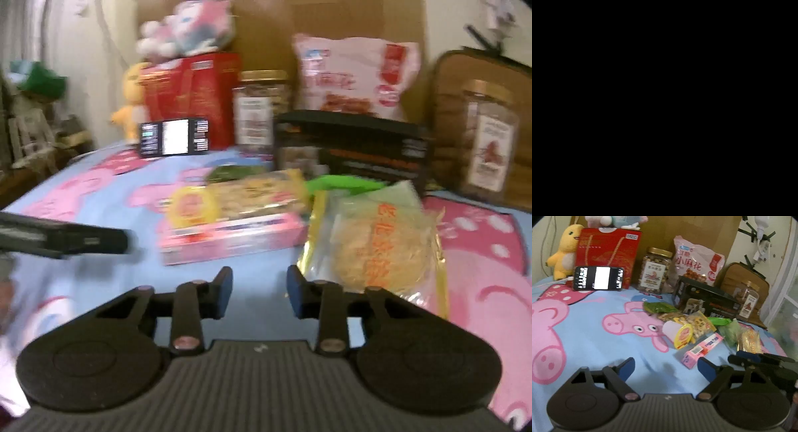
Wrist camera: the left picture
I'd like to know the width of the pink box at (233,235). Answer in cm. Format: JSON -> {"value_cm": 3.0}
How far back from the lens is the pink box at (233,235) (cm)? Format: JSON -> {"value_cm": 19.9}
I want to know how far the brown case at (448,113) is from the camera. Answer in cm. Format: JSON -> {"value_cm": 33.4}
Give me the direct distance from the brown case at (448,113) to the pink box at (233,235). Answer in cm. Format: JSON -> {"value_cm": 44.5}
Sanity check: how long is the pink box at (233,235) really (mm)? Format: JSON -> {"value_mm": 120}
